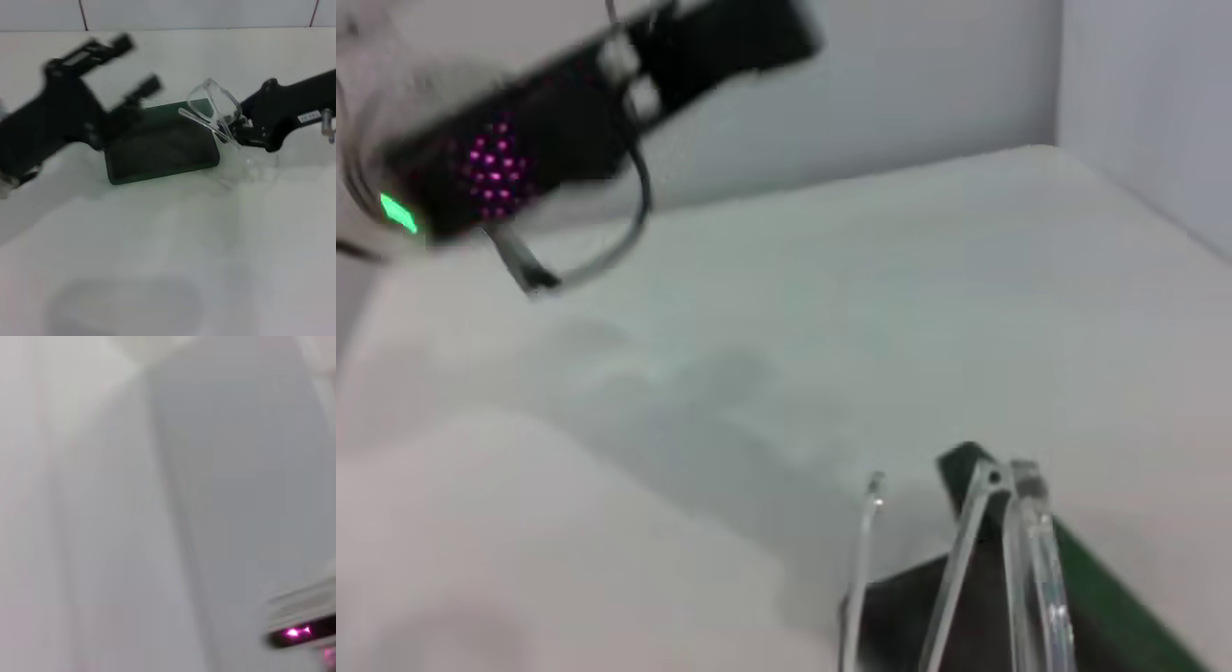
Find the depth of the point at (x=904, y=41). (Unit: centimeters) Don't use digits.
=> sixty-eight centimetres
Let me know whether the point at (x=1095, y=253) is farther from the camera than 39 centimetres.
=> yes
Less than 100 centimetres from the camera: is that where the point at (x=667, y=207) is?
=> yes
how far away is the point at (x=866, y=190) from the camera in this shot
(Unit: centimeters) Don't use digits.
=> seventy-one centimetres
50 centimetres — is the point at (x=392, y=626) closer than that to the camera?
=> yes
